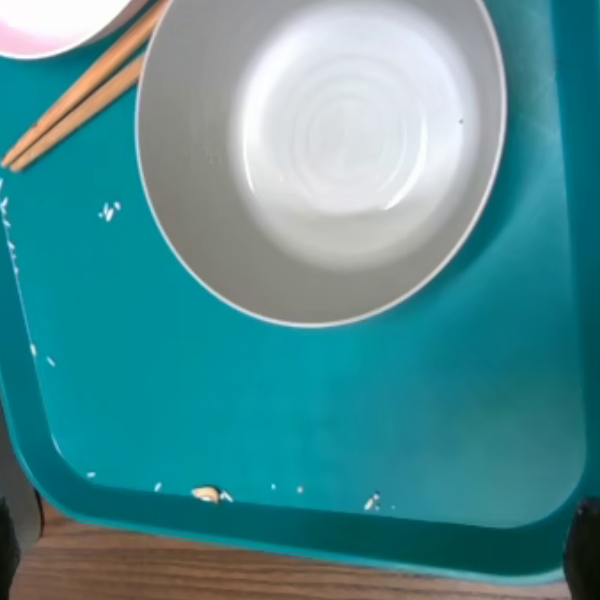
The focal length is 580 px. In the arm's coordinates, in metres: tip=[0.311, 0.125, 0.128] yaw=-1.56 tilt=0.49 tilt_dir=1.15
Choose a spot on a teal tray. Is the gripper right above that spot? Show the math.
Teal tray: pixel (453, 405)
Going straight down, the gripper lands at: (446, 336)
Offset right in the picture ≈ 0.004 m
Offset up in the picture ≈ -0.026 m
Picture right, in the arm's axes = (cos(yaw), sin(yaw)) = (cos(-1.56), sin(-1.56)) = (0.011, -1.000)
Picture up, in the arm's axes = (-sin(yaw), cos(yaw)) = (1.000, 0.011)
Move = offset right * picture right + offset up * picture up = 0.004 * (0.011, -1.000) + (-0.026) * (1.000, 0.011) = (-0.026, -0.004) m
Goal = tip + move = (0.311, 0.125) + (-0.026, -0.004) = (0.285, 0.121) m
Distance to move = sqrt((-0.026)^2 + (-0.004)^2) = 0.026 m
Lined up (within 0.02 m)? 0.026 >= 0.02, so no
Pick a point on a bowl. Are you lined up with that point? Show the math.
Bowl: pixel (322, 105)
Going straight down, the gripper lands at: (446, 336)
Offset right in the picture ≈ -0.049 m
Offset up in the picture ≈ 0.082 m
Picture right, in the arm's axes = (cos(yaw), sin(yaw)) = (cos(-1.56), sin(-1.56)) = (0.011, -1.000)
Picture up, in the arm's axes = (-sin(yaw), cos(yaw)) = (1.000, 0.011)
Move = offset right * picture right + offset up * picture up = -0.049 * (0.011, -1.000) + 0.082 * (1.000, 0.011) = (0.081, 0.050) m
Goal = tip + move = (0.311, 0.125) + (0.081, 0.050) = (0.392, 0.175) m
Distance to move = sqrt(0.081^2 + 0.050^2) = 0.095 m
Lined up (within 0.02 m)? 0.095 >= 0.02, so no
